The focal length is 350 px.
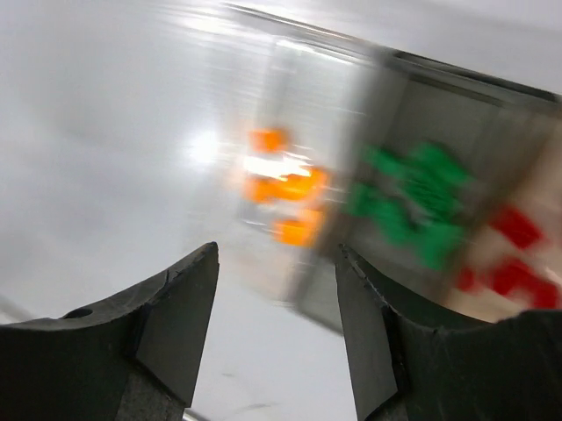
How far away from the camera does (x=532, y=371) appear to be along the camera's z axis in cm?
3.3

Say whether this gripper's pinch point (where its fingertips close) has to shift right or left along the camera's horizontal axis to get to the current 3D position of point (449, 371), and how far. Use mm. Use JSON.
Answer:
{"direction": "right", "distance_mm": 29}

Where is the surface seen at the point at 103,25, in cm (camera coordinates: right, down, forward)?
(-15.6, -15.5, 28.8)

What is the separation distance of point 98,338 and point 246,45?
23.2 centimetres

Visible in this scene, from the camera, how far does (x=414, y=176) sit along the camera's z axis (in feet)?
0.712

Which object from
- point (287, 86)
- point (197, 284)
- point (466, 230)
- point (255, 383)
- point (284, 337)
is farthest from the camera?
point (255, 383)

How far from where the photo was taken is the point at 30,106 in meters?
0.359

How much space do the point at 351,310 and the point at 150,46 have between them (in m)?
0.268

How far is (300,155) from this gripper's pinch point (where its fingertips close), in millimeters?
121

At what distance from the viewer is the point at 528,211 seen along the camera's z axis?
20.7 cm

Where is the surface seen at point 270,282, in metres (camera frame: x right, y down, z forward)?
(-0.015, 0.066, 0.306)

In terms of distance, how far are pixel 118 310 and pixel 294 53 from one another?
0.206 m

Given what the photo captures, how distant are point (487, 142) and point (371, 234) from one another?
9.5 cm

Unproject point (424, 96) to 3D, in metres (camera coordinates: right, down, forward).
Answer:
(0.084, -0.069, 0.210)

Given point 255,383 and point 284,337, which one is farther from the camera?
point 255,383

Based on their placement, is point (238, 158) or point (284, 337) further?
point (284, 337)

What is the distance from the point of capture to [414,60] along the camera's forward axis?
0.676 ft

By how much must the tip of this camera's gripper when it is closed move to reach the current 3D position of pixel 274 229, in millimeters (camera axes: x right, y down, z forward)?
(-6, -2, 136)

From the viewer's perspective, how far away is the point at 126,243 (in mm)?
369

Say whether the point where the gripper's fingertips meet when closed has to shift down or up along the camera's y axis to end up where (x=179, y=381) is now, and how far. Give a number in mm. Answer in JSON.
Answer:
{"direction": "down", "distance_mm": 32}

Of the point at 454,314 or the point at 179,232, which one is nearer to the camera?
the point at 454,314

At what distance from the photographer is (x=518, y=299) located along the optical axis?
0.727ft

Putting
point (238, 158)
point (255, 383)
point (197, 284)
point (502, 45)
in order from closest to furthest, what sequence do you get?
1. point (197, 284)
2. point (502, 45)
3. point (238, 158)
4. point (255, 383)

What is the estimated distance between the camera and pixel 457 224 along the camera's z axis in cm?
21.7

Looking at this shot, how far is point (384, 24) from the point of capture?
0.206m

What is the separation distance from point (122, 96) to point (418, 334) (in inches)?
12.80

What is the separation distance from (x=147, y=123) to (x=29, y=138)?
17.7 cm
